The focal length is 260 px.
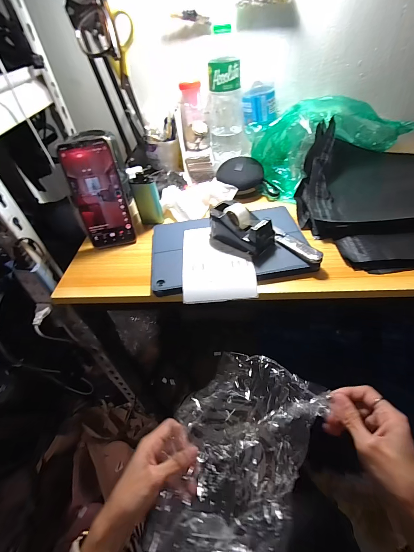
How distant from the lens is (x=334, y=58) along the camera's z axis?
478 mm

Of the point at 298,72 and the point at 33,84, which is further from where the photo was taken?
the point at 298,72

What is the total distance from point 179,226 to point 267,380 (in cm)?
28.6

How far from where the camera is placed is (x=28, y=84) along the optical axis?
429 mm

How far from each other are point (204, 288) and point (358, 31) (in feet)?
1.71

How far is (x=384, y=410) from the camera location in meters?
0.28

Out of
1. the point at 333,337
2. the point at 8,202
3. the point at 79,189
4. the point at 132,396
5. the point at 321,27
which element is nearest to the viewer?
the point at 8,202

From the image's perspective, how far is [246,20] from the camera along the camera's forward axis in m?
0.44

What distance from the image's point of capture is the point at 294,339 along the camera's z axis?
75.1 cm

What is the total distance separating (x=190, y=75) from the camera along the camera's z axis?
502 mm

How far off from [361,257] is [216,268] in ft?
0.67

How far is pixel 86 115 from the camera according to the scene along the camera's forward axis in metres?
0.54

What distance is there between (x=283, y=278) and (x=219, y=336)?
87.1 cm

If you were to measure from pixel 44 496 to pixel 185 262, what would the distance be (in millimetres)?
733

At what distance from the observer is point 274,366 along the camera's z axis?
0.31 meters

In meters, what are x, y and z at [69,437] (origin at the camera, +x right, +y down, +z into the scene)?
(-0.382, 0.448, 0.728)

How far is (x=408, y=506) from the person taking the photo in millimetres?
239

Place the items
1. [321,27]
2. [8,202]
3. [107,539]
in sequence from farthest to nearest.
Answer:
[321,27], [8,202], [107,539]

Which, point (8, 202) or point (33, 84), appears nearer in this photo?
point (8, 202)

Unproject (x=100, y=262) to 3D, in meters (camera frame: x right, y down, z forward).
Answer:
(-0.177, -0.023, 0.435)

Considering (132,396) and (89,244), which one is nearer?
(89,244)

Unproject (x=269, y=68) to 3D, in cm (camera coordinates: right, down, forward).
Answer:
(11.6, -38.7, 48.9)

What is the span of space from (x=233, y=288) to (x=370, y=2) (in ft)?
1.71
